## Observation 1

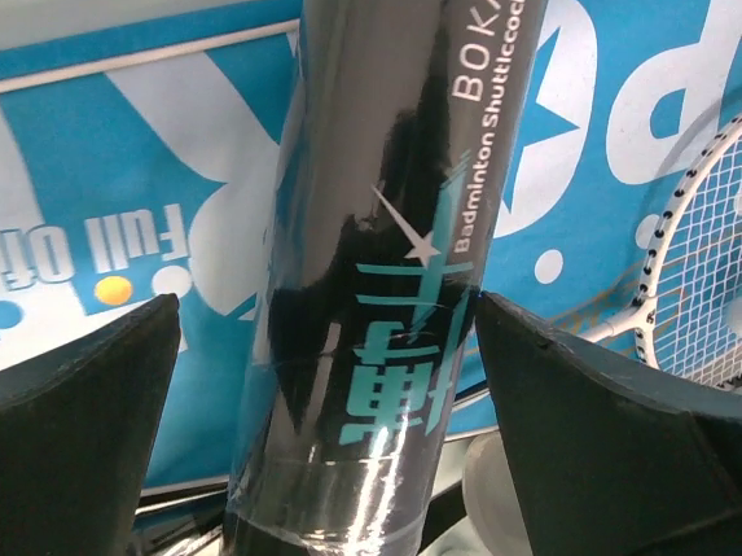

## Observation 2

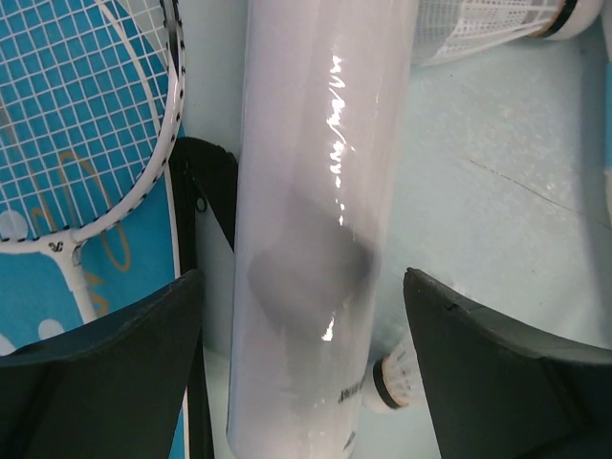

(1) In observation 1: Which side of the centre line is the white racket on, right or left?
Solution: right
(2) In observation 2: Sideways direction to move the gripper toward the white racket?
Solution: left
